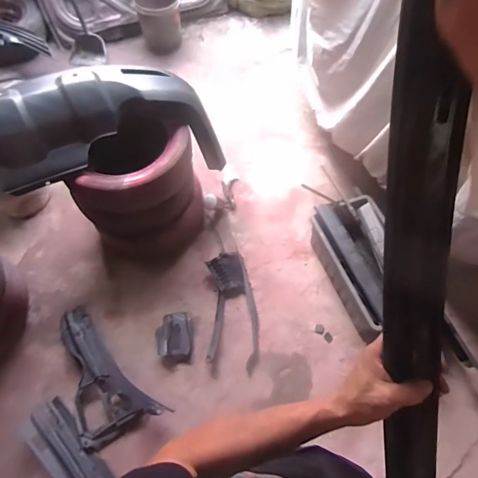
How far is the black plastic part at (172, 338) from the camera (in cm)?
151.2
